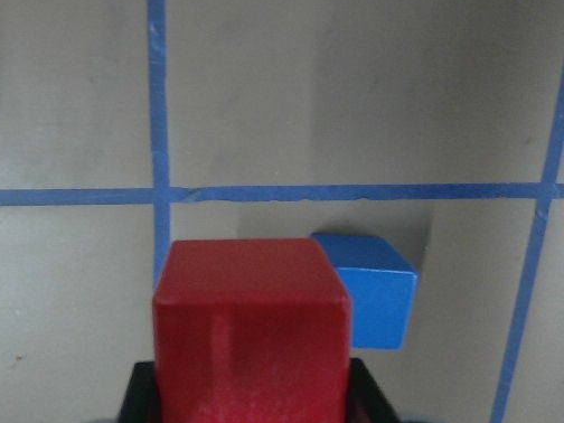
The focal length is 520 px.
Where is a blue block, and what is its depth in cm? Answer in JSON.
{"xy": [368, 284], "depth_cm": 27.8}
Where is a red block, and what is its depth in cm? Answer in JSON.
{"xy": [251, 351], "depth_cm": 12.9}
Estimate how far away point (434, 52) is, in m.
0.29
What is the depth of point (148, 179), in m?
0.31
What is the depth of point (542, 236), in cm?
33.0
